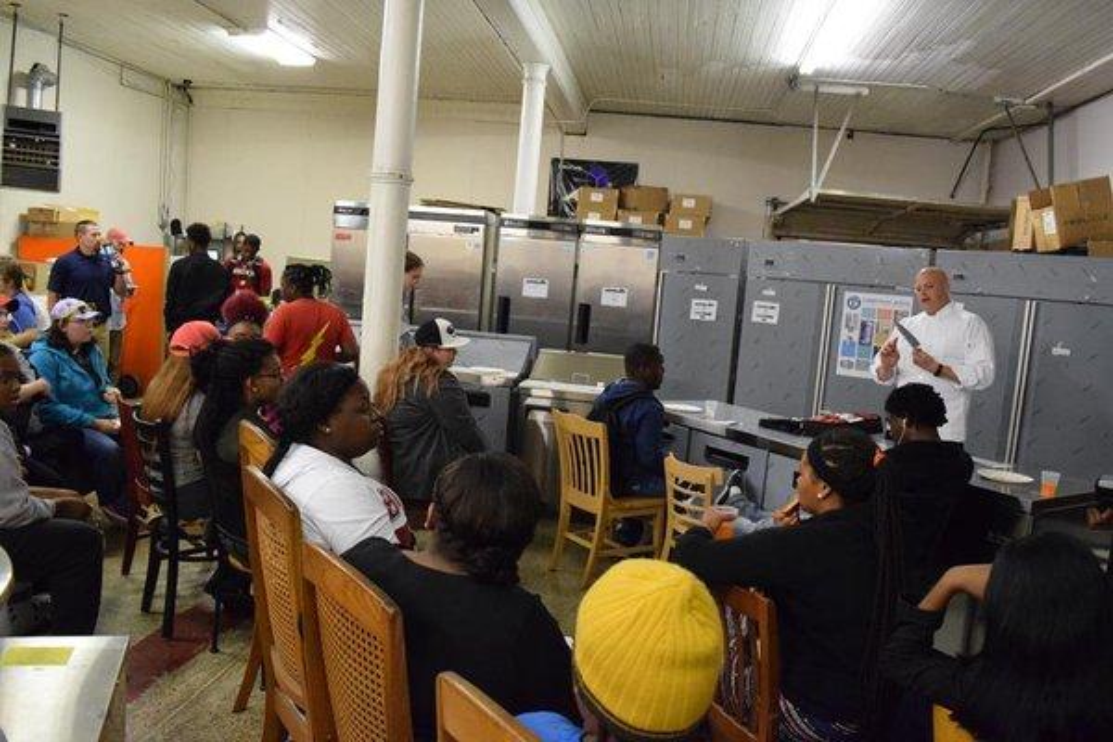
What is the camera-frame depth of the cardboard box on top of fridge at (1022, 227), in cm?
584.0
